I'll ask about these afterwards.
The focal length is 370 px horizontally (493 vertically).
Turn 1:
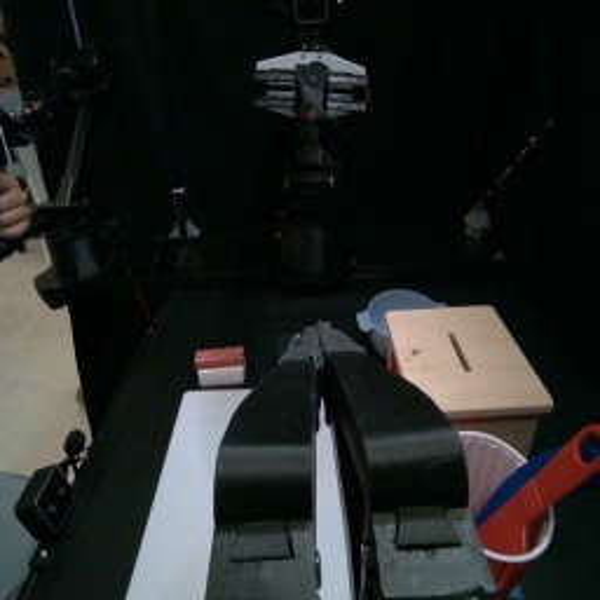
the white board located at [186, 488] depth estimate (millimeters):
453
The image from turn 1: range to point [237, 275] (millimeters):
810
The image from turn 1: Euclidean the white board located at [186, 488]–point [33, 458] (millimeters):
1332
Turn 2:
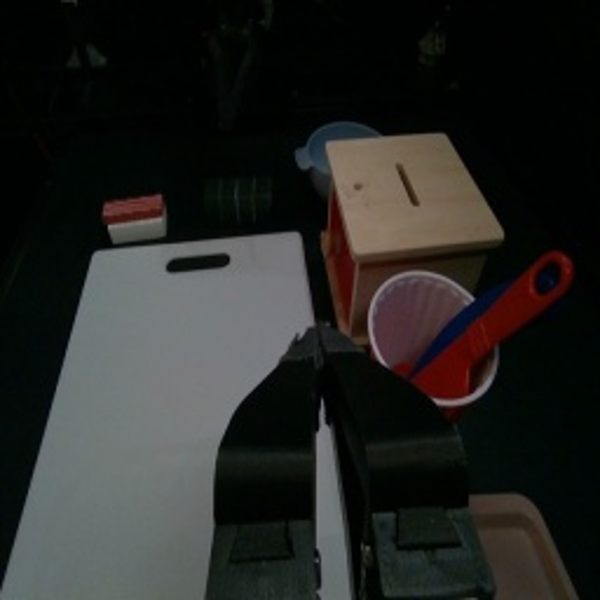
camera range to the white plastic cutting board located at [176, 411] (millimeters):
356
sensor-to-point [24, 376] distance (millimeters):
374
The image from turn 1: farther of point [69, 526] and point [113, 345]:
point [113, 345]
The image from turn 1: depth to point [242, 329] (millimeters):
698
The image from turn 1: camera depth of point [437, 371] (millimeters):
418
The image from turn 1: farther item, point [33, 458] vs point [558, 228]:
point [33, 458]
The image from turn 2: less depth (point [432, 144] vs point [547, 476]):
point [547, 476]
